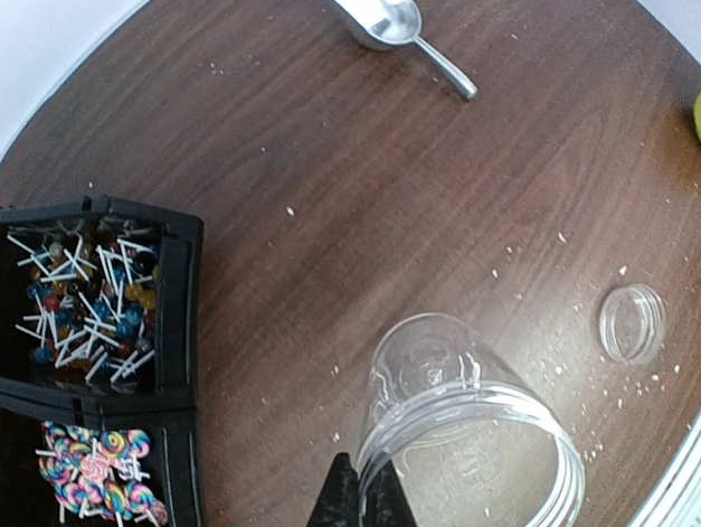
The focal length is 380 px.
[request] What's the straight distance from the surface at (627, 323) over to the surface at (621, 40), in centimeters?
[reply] About 31.4 centimeters, straight-line.
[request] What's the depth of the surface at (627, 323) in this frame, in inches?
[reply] Estimated at 9.9 inches.
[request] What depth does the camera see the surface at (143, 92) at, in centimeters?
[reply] It's roughly 27.4 centimeters from the lens.
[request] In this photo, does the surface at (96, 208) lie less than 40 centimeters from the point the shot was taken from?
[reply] yes
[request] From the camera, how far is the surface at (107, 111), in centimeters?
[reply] Around 27.1 centimeters.
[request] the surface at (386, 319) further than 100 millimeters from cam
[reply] yes
